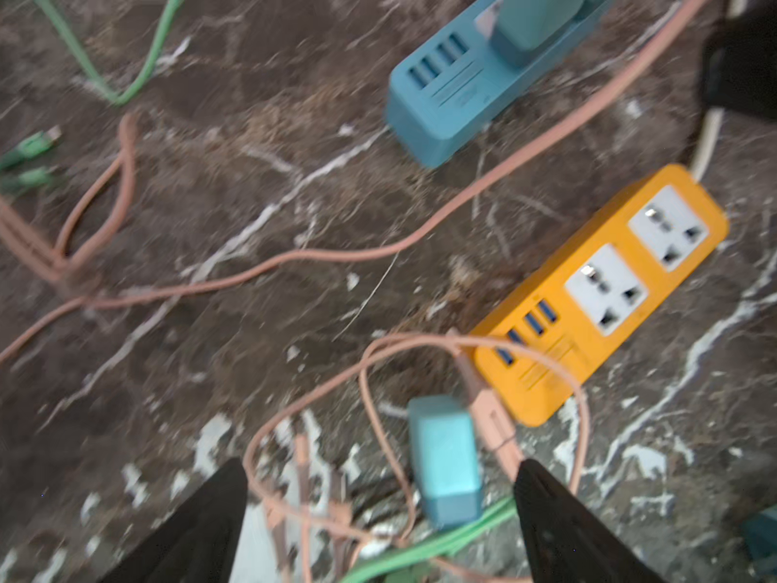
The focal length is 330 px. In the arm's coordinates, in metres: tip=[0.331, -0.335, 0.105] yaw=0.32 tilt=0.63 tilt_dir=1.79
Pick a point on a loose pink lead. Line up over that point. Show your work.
Loose pink lead: at (363, 385)
Spot straight below the gripper: (370, 411)
Gap right in the picture: about -0.005 m
Gap up in the picture: about 0.014 m
Picture right, in the arm's axes = (cos(yaw), sin(yaw)) = (cos(0.32), sin(0.32)) = (0.949, 0.315)
Picture up, in the arm's axes = (-sin(yaw), cos(yaw)) = (-0.315, 0.949)
Move = gap right * picture right + gap up * picture up = -0.005 * (0.949, 0.315) + 0.014 * (-0.315, 0.949) = (-0.009, 0.012) m
Goal = tip + move = (0.331, -0.335) + (-0.009, 0.012) = (0.322, -0.323) m
Distance to move = sqrt((-0.009)^2 + 0.012^2) = 0.015 m
Lined up already (within 0.02 m)? 0.015 < 0.02, so yes
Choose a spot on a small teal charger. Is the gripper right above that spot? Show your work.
Small teal charger: at (445, 460)
Spot straight below the gripper: (370, 411)
Gap right in the picture: about 0.033 m
Gap up in the picture: about -0.013 m
Picture right, in the arm's axes = (cos(yaw), sin(yaw)) = (cos(0.32), sin(0.32)) = (0.949, 0.315)
Picture up, in the arm's axes = (-sin(yaw), cos(yaw)) = (-0.315, 0.949)
Move = gap right * picture right + gap up * picture up = 0.033 * (0.949, 0.315) + (-0.013) * (-0.315, 0.949) = (0.035, -0.002) m
Goal = tip + move = (0.331, -0.335) + (0.035, -0.002) = (0.366, -0.337) m
Distance to move = sqrt(0.035^2 + (-0.002)^2) = 0.035 m
Lined up (within 0.02 m)? 0.035 >= 0.02, so no
